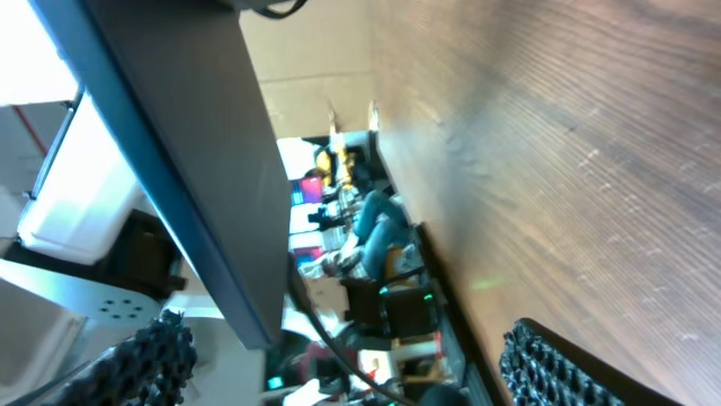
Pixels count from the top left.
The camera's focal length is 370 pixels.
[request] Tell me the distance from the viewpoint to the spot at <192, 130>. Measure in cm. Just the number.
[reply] 6.8
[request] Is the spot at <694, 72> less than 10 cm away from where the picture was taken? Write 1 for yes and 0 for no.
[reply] 0
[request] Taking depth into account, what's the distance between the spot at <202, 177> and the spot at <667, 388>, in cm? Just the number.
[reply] 23.1
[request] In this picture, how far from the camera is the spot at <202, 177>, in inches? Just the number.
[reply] 2.7
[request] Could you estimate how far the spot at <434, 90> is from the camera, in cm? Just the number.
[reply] 46.2
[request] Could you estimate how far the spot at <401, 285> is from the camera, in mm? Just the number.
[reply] 512
